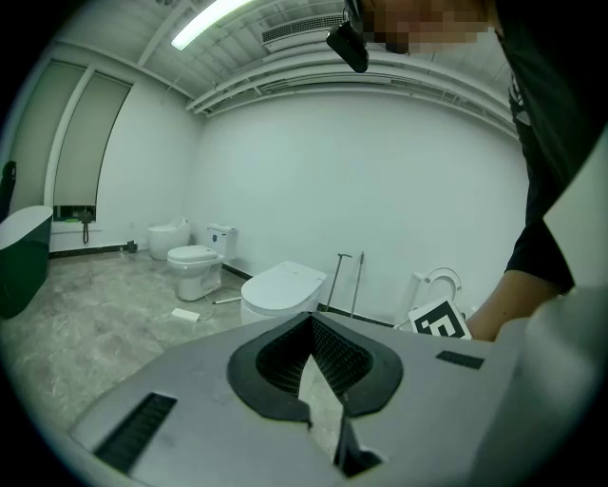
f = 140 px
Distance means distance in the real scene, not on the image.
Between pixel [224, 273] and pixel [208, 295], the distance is 0.6 meters.
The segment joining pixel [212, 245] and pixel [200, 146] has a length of 2.0 meters.
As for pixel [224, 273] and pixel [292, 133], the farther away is pixel [224, 273].
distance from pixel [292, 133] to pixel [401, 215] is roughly 1.4 meters
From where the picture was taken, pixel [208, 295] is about 1.2 meters away.
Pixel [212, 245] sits 1.3 meters from the camera.
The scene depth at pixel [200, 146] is 1.9 meters.
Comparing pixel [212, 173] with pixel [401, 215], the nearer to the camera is pixel [401, 215].
